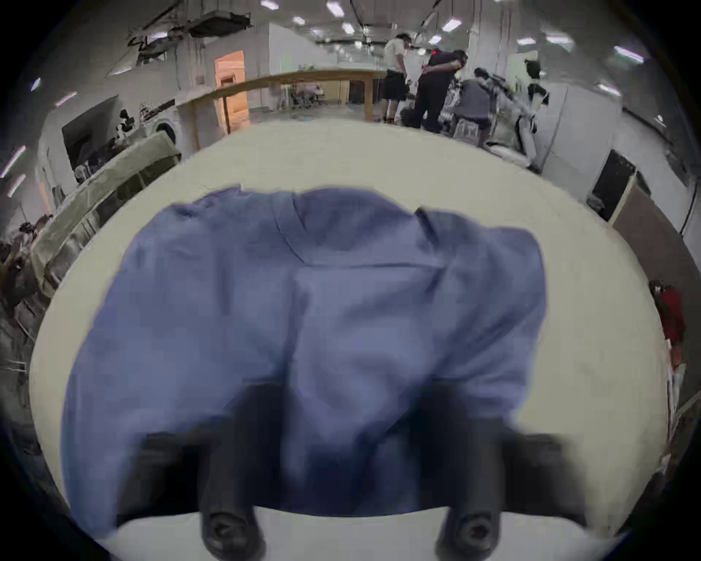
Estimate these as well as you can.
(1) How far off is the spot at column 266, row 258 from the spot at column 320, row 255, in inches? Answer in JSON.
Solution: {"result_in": 1.6}
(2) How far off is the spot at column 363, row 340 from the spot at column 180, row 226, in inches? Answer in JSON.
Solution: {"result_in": 8.1}
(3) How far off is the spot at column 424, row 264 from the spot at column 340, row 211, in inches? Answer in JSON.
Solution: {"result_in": 3.1}
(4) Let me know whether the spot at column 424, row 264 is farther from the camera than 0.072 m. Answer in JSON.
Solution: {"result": true}
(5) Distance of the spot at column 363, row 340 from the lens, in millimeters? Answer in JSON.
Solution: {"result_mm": 135}
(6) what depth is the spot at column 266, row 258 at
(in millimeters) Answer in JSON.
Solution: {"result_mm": 141}
